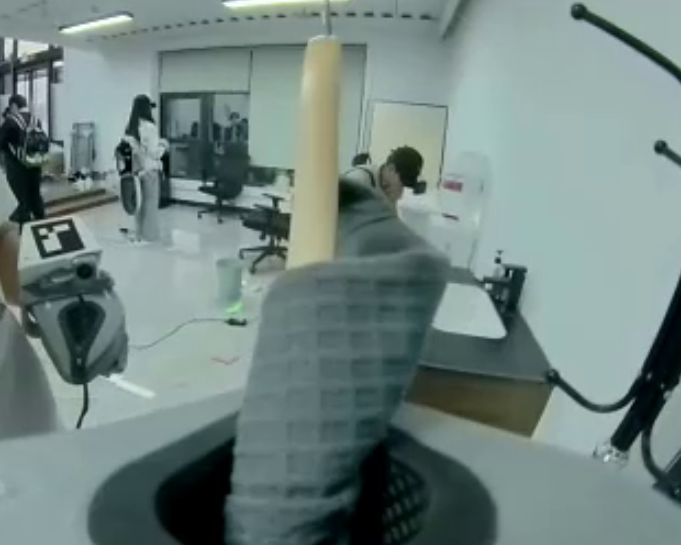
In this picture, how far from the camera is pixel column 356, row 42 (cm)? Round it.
364 cm
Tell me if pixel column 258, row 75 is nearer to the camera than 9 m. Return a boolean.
true
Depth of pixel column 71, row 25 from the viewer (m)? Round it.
2.59 m
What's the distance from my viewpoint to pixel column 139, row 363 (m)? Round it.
1.76 m
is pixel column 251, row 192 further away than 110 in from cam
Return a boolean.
true
